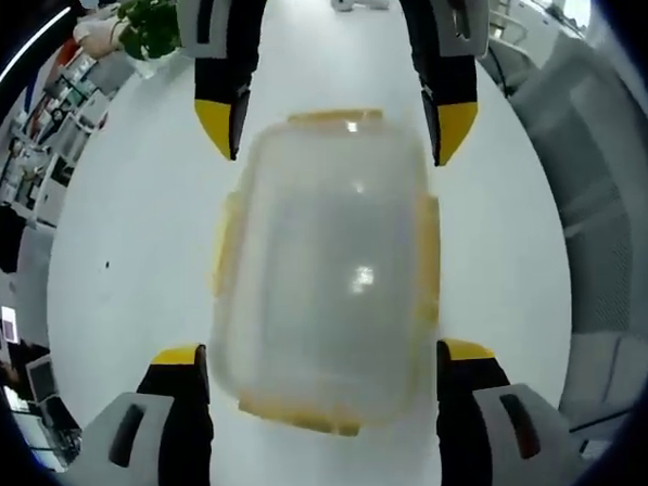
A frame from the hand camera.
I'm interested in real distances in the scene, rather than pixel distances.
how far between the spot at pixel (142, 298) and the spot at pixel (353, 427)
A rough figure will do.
262 millimeters
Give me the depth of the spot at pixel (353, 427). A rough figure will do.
140 millimeters
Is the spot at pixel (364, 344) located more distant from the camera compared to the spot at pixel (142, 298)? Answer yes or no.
no
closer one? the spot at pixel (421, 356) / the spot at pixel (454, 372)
the spot at pixel (454, 372)
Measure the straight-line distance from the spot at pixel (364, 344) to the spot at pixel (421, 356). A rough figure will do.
46 millimeters
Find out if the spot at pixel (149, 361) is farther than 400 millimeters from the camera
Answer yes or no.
no
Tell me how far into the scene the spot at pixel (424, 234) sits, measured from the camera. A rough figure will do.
173 millimeters
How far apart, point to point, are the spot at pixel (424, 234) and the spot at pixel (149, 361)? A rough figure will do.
320 millimeters
